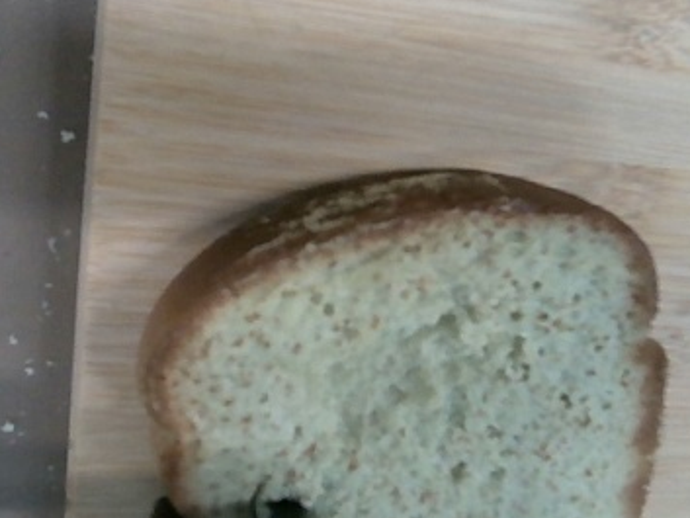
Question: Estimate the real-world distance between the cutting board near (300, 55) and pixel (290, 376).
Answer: 5.7 centimeters

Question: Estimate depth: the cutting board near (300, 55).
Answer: 13.1 centimeters

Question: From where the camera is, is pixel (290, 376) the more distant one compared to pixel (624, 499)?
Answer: no

